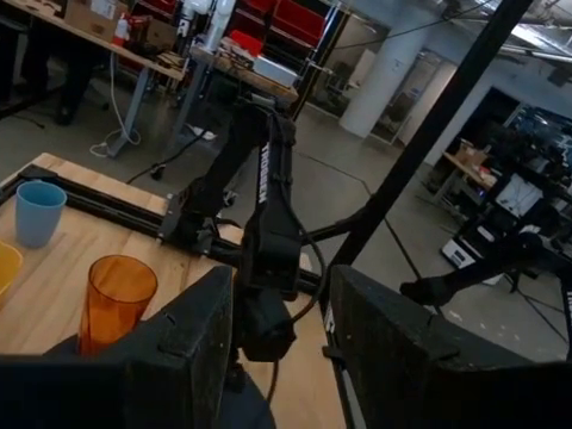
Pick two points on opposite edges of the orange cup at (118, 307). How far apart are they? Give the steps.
True size ≈ 7.5 cm
Edge pixels: (85, 302), (144, 312)
Size in the image = √((144 − 85)² + (312 − 302)²) = 60 px
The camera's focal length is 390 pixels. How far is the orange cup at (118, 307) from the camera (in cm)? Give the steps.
Depth = focal length × true size ÷ size in the image = 390 × 7.5 ÷ 60 = 48.8 cm
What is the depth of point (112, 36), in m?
2.56
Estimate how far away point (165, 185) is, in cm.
286.0
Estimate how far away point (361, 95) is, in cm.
553.5
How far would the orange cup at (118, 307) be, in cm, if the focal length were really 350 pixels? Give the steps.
Depth = focal length × true size ÷ size in the image = 350 × 7.5 ÷ 60 = 43.8 cm
